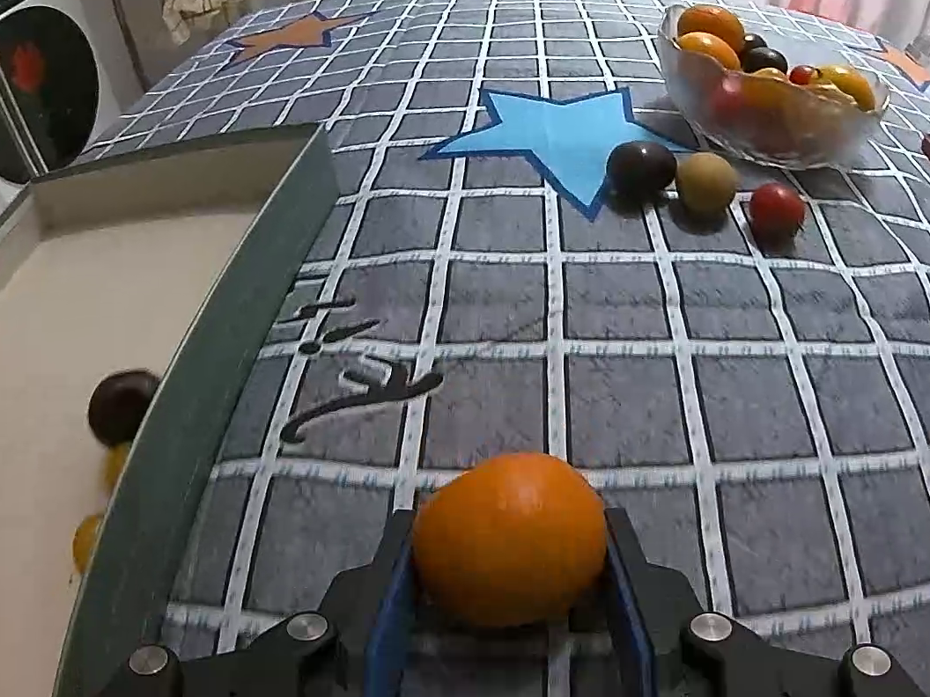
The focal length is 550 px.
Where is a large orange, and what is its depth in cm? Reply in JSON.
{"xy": [506, 543], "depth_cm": 9.2}
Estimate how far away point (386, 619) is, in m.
0.08
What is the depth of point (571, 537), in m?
0.10
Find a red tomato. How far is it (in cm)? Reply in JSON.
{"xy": [776, 209], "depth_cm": 18.1}
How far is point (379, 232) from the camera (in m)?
0.20
